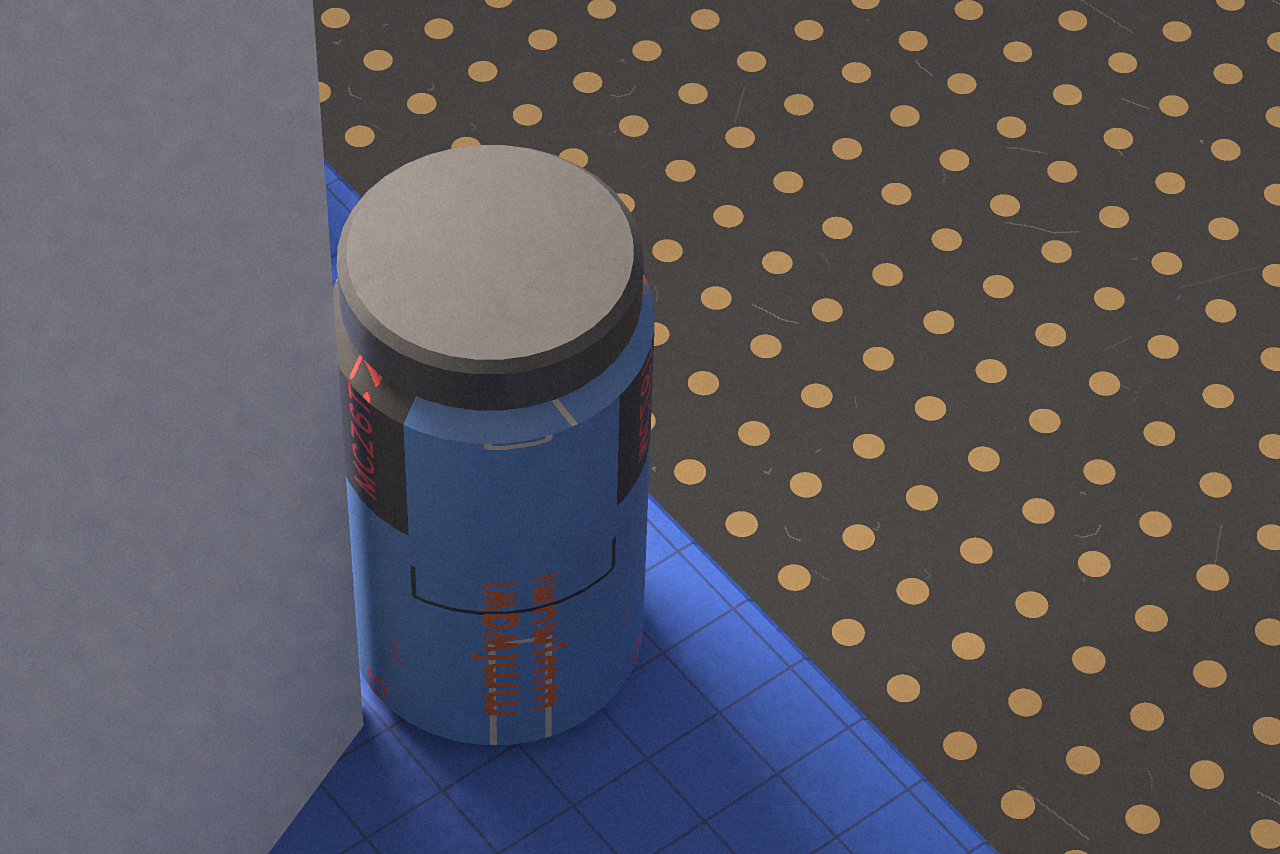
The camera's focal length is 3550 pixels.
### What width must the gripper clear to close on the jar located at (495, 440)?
62 millimeters

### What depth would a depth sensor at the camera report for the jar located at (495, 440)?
693 millimeters

